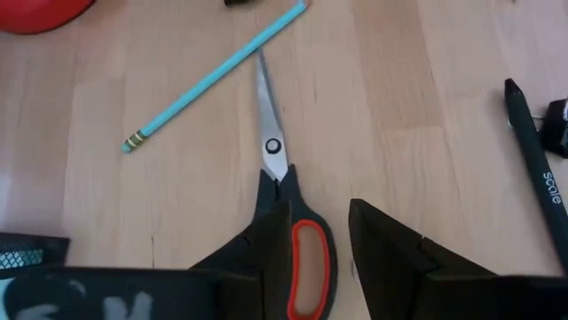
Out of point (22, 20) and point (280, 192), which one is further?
point (22, 20)

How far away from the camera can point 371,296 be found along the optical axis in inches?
3.26

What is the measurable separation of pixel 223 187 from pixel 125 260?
89 mm

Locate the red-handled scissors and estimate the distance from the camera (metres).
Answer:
[277,169], 0.205 metres

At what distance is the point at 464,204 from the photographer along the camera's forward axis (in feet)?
0.615

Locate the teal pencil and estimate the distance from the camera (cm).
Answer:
(213, 76), 22.7 cm

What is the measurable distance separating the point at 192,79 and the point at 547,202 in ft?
0.857

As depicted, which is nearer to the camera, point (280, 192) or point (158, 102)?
point (280, 192)

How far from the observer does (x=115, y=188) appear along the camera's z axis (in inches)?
8.78

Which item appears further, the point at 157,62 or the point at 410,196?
the point at 157,62

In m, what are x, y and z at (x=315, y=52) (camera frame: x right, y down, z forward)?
(0.023, -0.086, 0.224)

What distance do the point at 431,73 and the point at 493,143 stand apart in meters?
0.064

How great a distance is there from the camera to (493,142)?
19.3 centimetres

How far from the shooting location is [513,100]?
18.9 cm

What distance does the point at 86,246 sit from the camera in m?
0.216

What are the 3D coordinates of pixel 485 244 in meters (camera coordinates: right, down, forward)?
(0.126, 0.052, 0.181)

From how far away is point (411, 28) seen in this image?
0.217 meters

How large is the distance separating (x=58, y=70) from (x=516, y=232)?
0.381 meters

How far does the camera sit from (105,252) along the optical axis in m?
0.213
